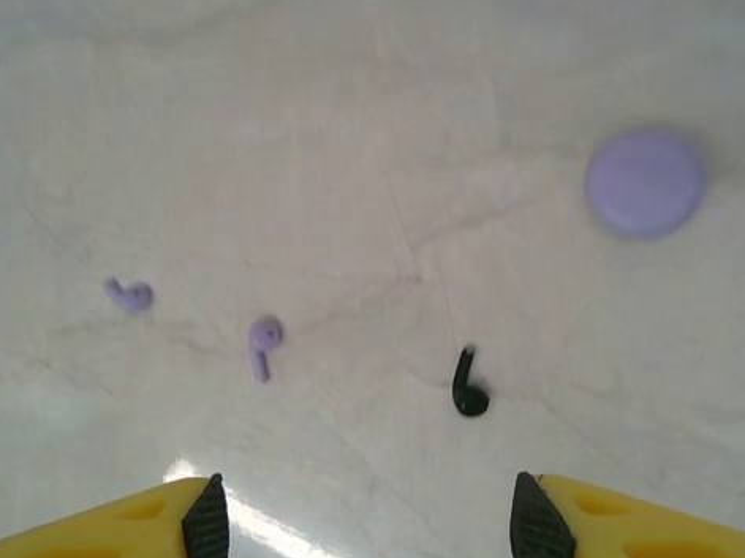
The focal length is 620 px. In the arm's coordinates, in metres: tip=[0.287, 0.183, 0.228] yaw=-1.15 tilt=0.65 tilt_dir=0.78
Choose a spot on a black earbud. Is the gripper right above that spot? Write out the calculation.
Black earbud: pixel (468, 397)
Where the gripper would land: (484, 409)
Gap right in the picture ≈ -0.007 m
Gap up in the picture ≈ 0.006 m
Picture right, in the arm's axes = (cos(yaw), sin(yaw)) = (cos(-1.15), sin(-1.15)) = (0.408, -0.913)
Picture up, in the arm's axes = (-sin(yaw), cos(yaw)) = (0.913, 0.408)
Move = gap right * picture right + gap up * picture up = -0.007 * (0.408, -0.913) + 0.006 * (0.913, 0.408) = (0.003, 0.009) m
Goal = tip + move = (0.287, 0.183) + (0.003, 0.009) = (0.290, 0.192) m
Distance to move = sqrt(0.003^2 + 0.009^2) = 0.009 m
Lined up (within 0.02 m)? 0.009 < 0.02, so yes
